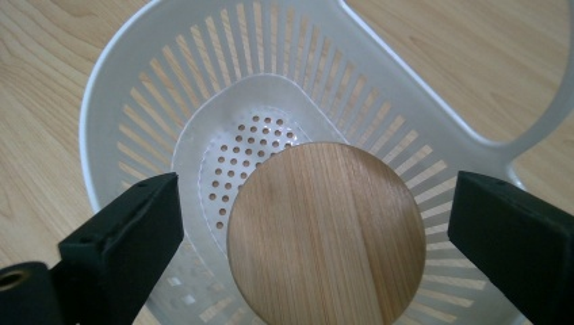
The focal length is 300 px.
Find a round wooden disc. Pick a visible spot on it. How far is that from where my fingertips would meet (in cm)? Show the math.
Where the fingertips would meet: at (309, 179), depth ≈ 11.2 cm
Round wooden disc: at (325, 236), depth ≈ 9.9 cm
Ahead = object depth − fingertip depth = 9.9 − 11.2 = -1.3 cm
Right of the fingertips ≈ 0.4 cm
Down from the fingertips ≈ 1.8 cm
Straight-line distance = √(ahead² + right² + down²) = √((-1.3)² + 0.4² + 1.8²) = 2.3 cm
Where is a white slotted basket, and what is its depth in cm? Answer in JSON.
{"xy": [232, 79], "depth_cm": 18.2}
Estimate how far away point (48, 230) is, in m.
0.18
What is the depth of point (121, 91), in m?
0.12
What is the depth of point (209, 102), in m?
0.18
